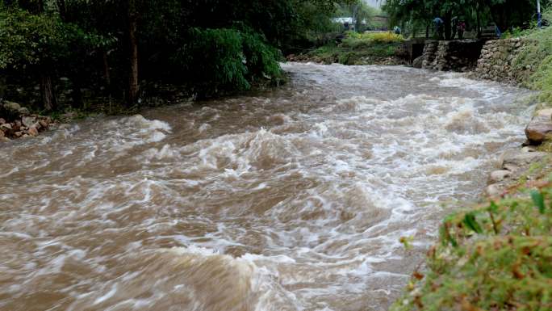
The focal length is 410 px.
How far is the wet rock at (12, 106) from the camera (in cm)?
930.5
